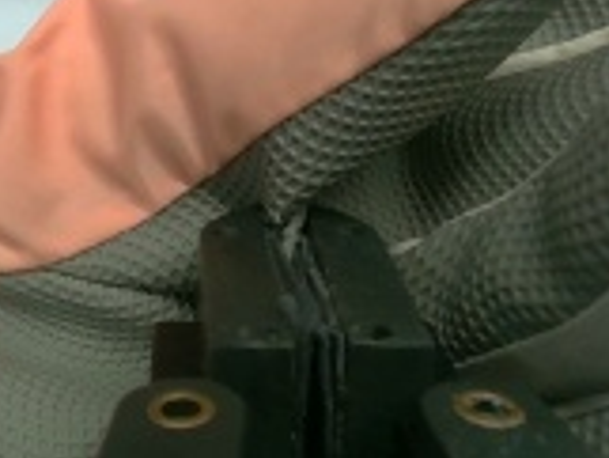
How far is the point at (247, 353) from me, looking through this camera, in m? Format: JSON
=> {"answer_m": 0.074}
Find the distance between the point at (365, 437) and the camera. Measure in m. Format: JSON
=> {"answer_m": 0.076}
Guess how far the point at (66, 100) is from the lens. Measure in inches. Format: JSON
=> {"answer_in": 4.6}
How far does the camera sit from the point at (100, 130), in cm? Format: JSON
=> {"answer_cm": 11.3}
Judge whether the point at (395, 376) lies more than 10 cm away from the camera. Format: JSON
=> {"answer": false}
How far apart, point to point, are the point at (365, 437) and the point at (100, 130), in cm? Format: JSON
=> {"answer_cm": 6.0}
